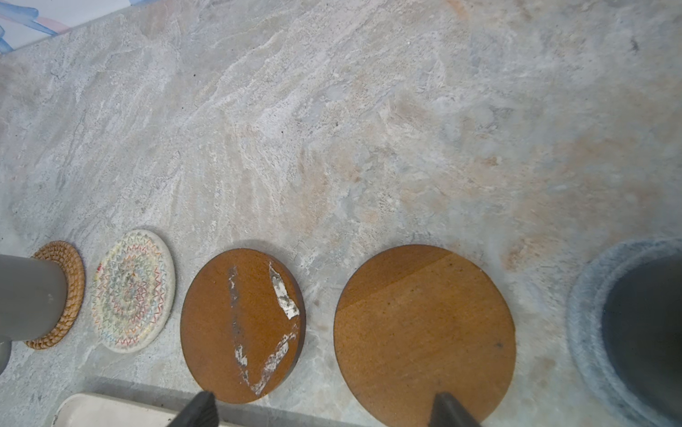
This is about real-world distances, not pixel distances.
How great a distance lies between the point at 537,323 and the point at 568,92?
0.141 metres

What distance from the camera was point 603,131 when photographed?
0.202 meters

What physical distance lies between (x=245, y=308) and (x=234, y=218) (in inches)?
3.03

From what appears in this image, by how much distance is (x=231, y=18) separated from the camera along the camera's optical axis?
1.067 ft

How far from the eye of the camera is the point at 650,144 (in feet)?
0.634

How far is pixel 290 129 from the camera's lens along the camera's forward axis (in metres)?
0.270

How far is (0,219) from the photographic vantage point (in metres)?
0.370

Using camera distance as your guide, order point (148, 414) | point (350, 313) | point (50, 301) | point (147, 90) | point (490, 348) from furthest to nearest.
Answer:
point (147, 90) → point (50, 301) → point (148, 414) → point (350, 313) → point (490, 348)

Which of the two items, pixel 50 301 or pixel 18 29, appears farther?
pixel 18 29

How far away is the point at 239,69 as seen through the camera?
305 millimetres

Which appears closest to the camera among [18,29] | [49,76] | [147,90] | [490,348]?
[490,348]

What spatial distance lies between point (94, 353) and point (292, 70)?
315 millimetres

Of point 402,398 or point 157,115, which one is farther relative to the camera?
point 157,115

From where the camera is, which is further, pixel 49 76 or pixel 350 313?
pixel 49 76

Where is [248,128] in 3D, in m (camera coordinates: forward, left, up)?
(0.284, 0.087, 0.073)

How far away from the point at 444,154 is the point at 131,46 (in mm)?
384

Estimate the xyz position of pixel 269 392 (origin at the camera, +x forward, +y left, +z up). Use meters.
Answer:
(0.217, 0.054, -0.126)

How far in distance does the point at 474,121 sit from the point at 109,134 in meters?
0.378

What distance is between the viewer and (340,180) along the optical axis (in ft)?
0.801

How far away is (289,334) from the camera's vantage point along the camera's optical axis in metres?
0.212

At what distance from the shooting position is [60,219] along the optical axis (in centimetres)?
33.4

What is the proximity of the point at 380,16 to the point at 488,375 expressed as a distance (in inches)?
10.46

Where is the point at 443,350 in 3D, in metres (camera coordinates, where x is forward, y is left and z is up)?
(0.184, -0.061, -0.078)
